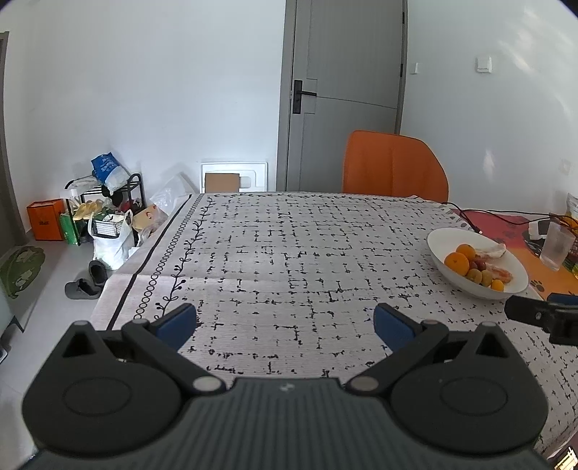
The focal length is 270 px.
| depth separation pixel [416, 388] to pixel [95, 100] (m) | 1.34 |
